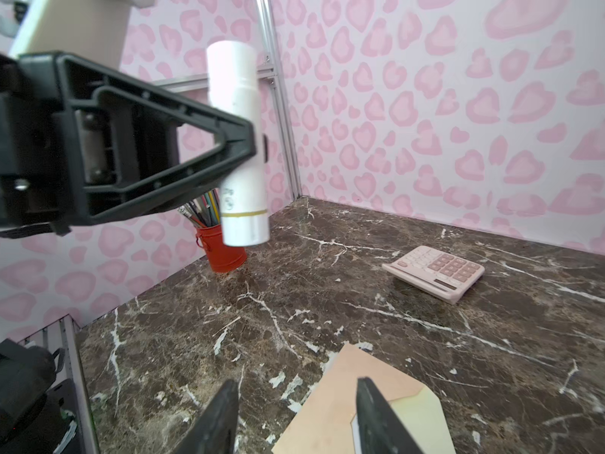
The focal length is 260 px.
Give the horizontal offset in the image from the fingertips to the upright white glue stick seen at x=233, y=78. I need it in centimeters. 2.7 cm to the left to line up with the upright white glue stick seen at x=233, y=78.
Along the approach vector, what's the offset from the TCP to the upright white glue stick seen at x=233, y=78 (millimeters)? The upright white glue stick seen at x=233, y=78: 73 mm.
